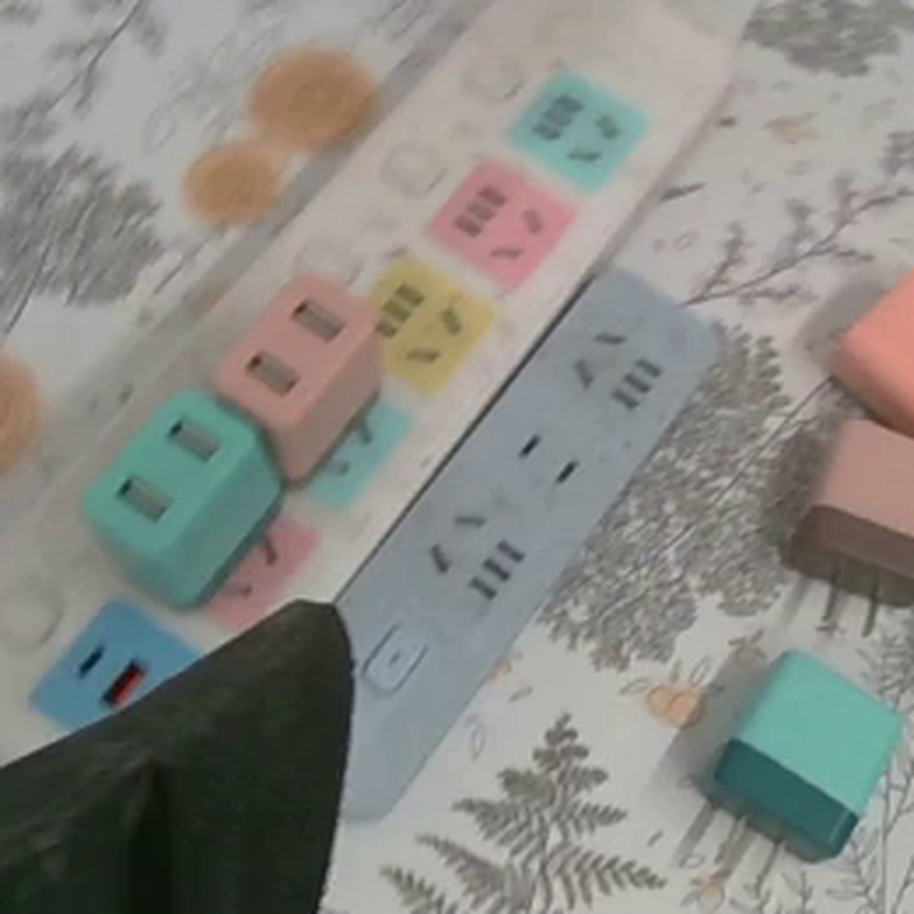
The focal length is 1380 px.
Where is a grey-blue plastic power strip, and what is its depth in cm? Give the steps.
Location: (492, 534)
Edge pixels: (424, 494), (550, 588)
Apparent size = sqrt((550 - 424)**2 + (588 - 494)**2) = 157 px
True size ~ 4.4 cm
Distance from the camera = focal length * true size / apparent size = 1380 * 4.4 / 157 = 38.7 cm
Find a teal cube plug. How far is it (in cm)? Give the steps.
Location: (803, 761)
Edge pixels: (762, 826), (853, 685)
Apparent size = sqrt((853 - 762)**2 + (826 - 685)**2) = 168 px
True size ~ 4.6 cm
Distance from the camera = focal length * true size / apparent size = 1380 * 4.6 / 168 = 37.8 cm
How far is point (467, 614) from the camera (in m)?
0.369
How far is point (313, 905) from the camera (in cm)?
13.6
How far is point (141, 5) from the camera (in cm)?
44.9
